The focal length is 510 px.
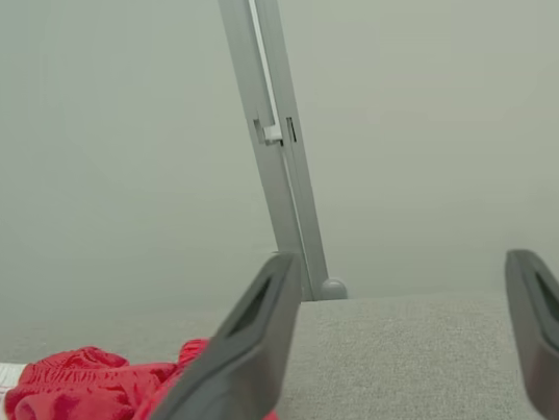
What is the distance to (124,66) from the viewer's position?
0.805 m

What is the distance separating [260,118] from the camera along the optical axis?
2.516ft

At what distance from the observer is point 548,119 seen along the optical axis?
63.5 centimetres

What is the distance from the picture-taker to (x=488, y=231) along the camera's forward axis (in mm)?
710

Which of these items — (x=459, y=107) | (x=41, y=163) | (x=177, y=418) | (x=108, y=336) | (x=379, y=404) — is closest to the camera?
(x=177, y=418)

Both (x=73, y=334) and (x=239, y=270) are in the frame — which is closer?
(x=73, y=334)

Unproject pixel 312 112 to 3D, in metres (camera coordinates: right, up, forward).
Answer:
(0.050, 0.139, 0.738)

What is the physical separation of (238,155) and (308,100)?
0.139 metres

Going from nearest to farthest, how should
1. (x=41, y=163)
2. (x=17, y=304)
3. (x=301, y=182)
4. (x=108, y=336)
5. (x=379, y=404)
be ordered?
(x=379, y=404) → (x=108, y=336) → (x=301, y=182) → (x=41, y=163) → (x=17, y=304)

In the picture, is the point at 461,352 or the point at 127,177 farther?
the point at 127,177

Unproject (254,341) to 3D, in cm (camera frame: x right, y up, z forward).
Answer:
(-0.4, -2.2, 8.7)

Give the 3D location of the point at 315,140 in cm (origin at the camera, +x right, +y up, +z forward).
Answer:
(5.5, 10.1, 75.0)

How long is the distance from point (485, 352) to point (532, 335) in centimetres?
30.8

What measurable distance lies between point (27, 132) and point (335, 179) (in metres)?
0.496

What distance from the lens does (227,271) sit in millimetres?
873

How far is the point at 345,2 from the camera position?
0.674m

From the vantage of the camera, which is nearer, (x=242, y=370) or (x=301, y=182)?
(x=242, y=370)

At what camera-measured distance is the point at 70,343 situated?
1.744ft

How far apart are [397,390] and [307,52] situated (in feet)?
1.651

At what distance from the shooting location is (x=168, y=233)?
0.881 metres

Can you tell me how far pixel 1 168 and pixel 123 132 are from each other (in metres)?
0.238

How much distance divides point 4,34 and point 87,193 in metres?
0.257

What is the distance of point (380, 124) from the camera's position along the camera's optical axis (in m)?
0.711
